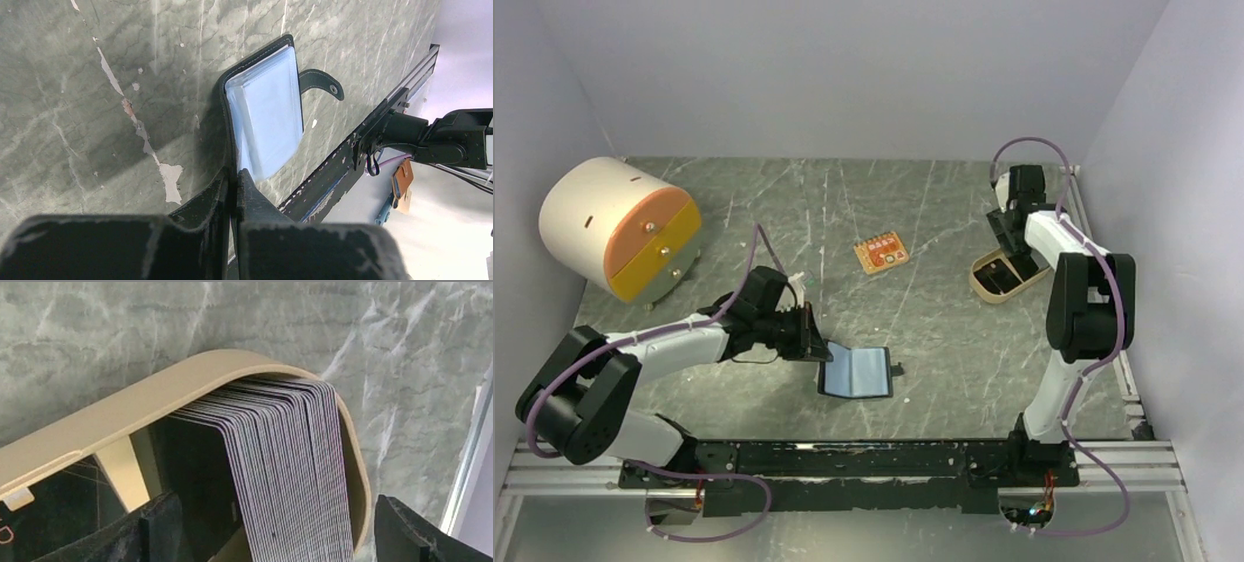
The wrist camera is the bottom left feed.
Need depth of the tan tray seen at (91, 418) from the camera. I'd say 16.5 cm.
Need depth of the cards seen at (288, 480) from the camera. I'd say 15.8 cm.
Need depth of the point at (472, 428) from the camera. I'd say 26.7 cm.
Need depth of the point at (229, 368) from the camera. I'd say 16.0 cm.
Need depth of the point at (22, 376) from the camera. I'd say 16.9 cm.
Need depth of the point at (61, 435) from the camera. I'd say 16.0 cm.
